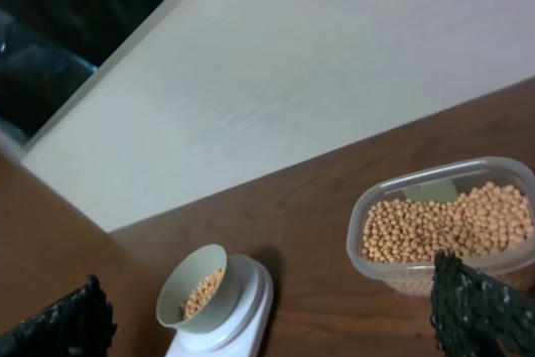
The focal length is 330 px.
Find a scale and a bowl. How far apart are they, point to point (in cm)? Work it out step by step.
Scale: pixel (229, 344), depth ≈ 39.2 cm
Bowl: pixel (209, 258), depth ≈ 47.0 cm
Difference across the image ≈ 9.2 cm
Depth difference = 47.0 - 39.2 = 7.8 cm
Distance = √(difference across the image² + depth difference²) = √(9.2² + 7.8²) = 12.1 cm
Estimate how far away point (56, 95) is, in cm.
87.2
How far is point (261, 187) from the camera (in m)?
0.685
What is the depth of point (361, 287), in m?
0.367
